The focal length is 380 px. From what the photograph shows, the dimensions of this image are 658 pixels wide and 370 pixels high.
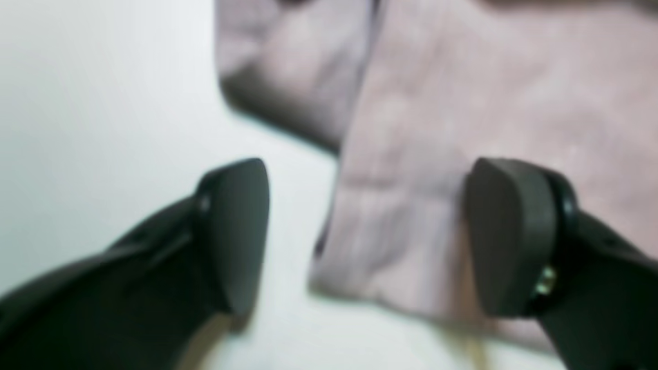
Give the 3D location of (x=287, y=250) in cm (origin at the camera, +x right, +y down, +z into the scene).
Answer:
(-1.2, 2.0, 11.4)

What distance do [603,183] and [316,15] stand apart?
0.116m

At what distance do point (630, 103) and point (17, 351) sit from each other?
0.186 meters

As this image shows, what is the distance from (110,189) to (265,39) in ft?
0.204

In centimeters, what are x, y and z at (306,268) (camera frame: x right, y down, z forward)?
(-0.6, 2.5, 11.3)

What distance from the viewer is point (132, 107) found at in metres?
0.113

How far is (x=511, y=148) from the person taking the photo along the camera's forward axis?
0.125m

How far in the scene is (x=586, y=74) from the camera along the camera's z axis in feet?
0.443

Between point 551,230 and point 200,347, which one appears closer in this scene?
point 551,230

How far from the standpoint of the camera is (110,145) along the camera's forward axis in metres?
0.112

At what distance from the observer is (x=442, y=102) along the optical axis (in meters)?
0.124

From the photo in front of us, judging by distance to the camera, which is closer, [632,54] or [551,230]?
[551,230]

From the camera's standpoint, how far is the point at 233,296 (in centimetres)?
8.6

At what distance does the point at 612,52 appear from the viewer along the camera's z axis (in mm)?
139

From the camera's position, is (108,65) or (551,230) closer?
(551,230)

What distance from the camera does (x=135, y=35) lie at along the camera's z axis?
11.4cm

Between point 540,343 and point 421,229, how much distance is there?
0.057 meters

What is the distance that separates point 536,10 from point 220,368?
0.163 metres

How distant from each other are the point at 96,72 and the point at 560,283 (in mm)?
129

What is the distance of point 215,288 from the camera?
8.2 centimetres

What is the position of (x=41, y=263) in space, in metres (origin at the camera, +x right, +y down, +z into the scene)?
(-0.076, 0.021, 0.107)
